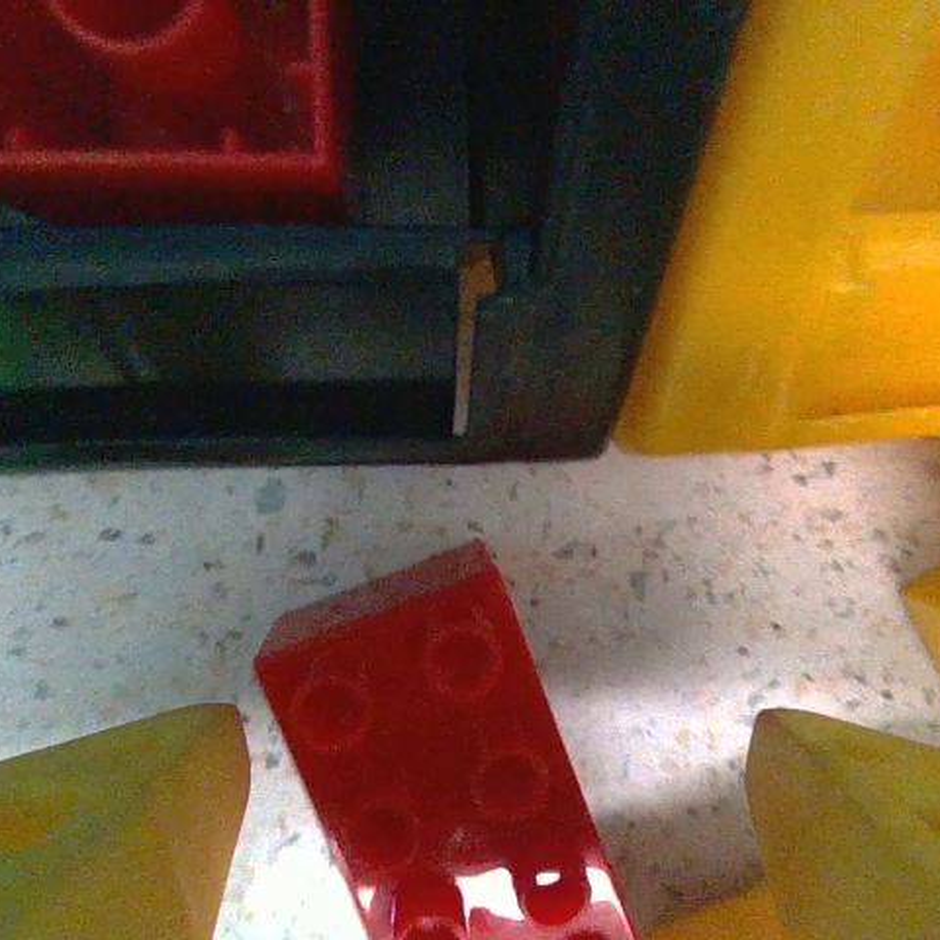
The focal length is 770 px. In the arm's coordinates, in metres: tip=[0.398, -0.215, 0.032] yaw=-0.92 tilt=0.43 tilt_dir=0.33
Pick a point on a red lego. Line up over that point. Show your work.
Red lego: pixel (437, 752)
Spot straight below the gripper: (495, 748)
Error right in the image ≈ -0.007 m
Error up in the image ≈ 0.002 m
Image right, in the arm's axes = (cos(yaw), sin(yaw)) = (cos(-0.92), sin(-0.92)) = (0.606, -0.796)
Image up, in the arm's axes = (-sin(yaw), cos(yaw)) = (0.796, 0.606)
Move = error right * image right + error up * image up = -0.007 * (0.606, -0.796) + 0.002 * (0.796, 0.606) = (-0.003, 0.007) m
Target = tip + move = (0.398, -0.215) + (-0.003, 0.007) = (0.395, -0.208) m
Distance to move = sqrt((-0.003)^2 + 0.007^2) = 0.008 m
Lined up before moving (within 0.02 m)? 0.008 < 0.02, so yes
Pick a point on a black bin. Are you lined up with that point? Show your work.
Black bin: pixel (212, 371)
Spot straight below the gripper: (495, 748)
Error right in the image ≈ -0.027 m
Error up in the image ≈ 0.045 m
Image right, in the arm's axes = (cos(yaw), sin(yaw)) = (cos(-0.92), sin(-0.92)) = (0.606, -0.796)
Image up, in the arm's axes = (-sin(yaw), cos(yaw)) = (0.796, 0.606)
Move = error right * image right + error up * image up = -0.027 * (0.606, -0.796) + 0.045 * (0.796, 0.606) = (0.019, 0.049) m
Target = tip + move = (0.398, -0.215) + (0.019, 0.049) = (0.417, -0.166) m
Distance to move = sqrt(0.019^2 + 0.049^2) = 0.053 m
Lined up (within 0.02 m)? 0.053 >= 0.02, so no
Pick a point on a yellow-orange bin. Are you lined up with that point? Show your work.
Yellow-orange bin: pixel (878, 257)
Spot straight below the gripper: (495, 748)
Error right in the image ≈ 0.028 m
Error up in the image ≈ 0.054 m
Image right, in the arm's axes = (cos(yaw), sin(yaw)) = (cos(-0.92), sin(-0.92)) = (0.606, -0.796)
Image up, in the arm's axes = (-sin(yaw), cos(yaw)) = (0.796, 0.606)
Move = error right * image right + error up * image up = 0.028 * (0.606, -0.796) + 0.054 * (0.796, 0.606) = (0.060, 0.010) m
Target = tip + move = (0.398, -0.215) + (0.060, 0.010) = (0.458, -0.205) m
Distance to move = sqrt(0.060^2 + 0.010^2) = 0.061 m
Lined up (within 0.02 m)? 0.061 >= 0.02, so no
